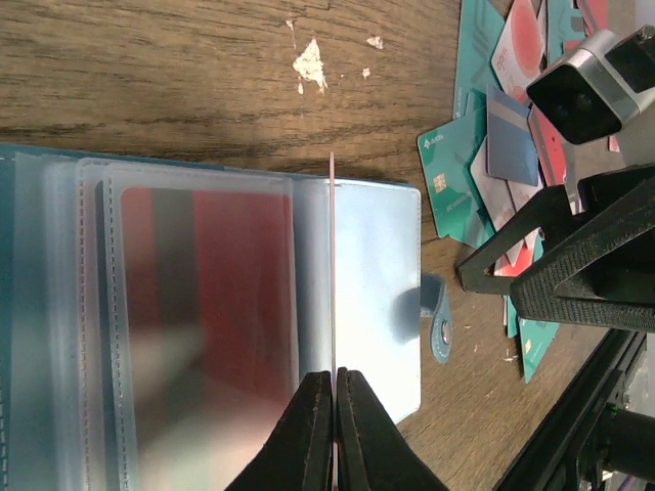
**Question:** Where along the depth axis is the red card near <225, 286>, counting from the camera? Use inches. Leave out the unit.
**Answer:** 4.0

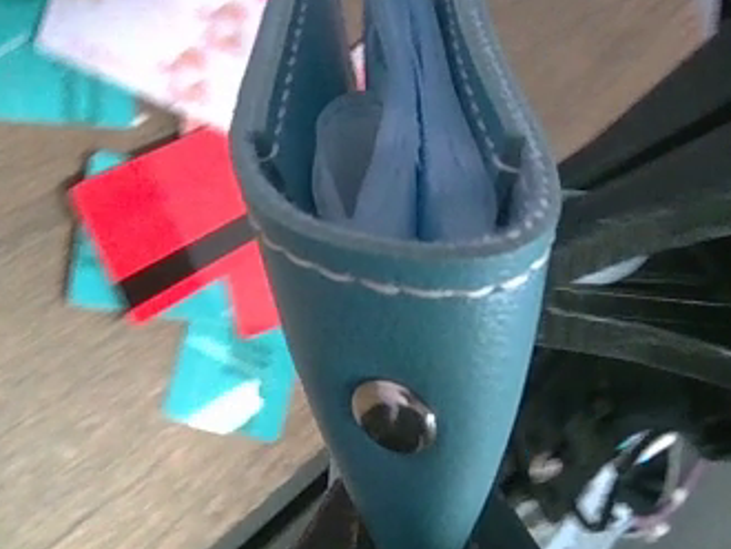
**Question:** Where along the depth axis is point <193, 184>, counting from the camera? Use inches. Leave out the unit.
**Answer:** 13.1

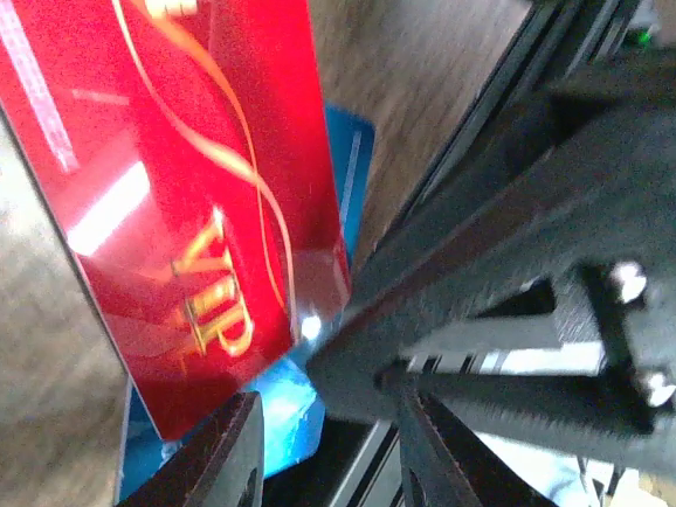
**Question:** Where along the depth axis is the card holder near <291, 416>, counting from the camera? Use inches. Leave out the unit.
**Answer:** 4.3

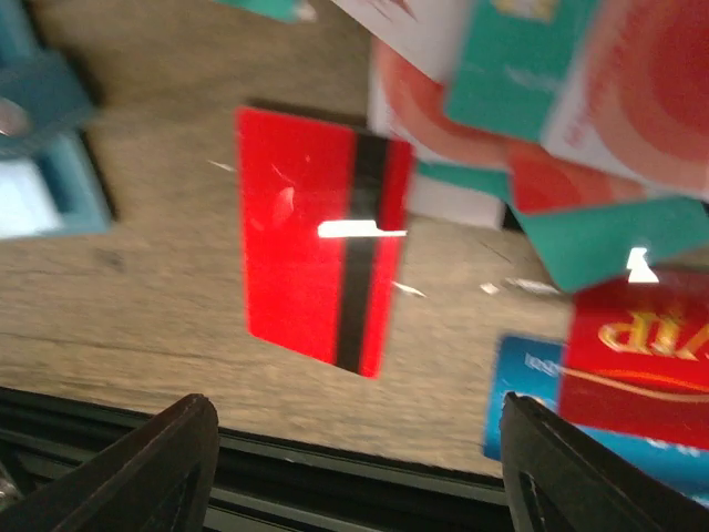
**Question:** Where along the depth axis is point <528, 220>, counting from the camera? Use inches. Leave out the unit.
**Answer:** 4.3

